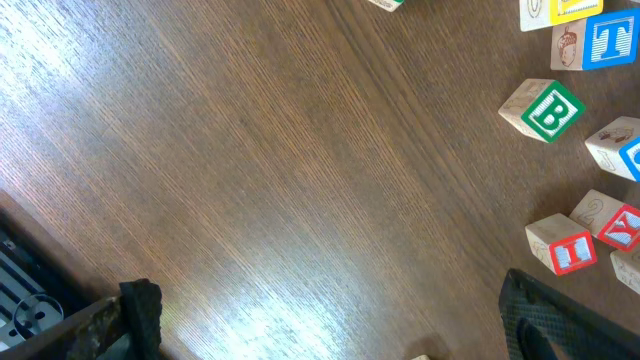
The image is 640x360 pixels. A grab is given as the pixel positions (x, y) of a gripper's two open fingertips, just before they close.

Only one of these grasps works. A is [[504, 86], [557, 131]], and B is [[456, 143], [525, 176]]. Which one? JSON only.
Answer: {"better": "A", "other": "misses"}

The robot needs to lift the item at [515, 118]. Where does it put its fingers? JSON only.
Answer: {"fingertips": [[524, 150], [569, 86]]}

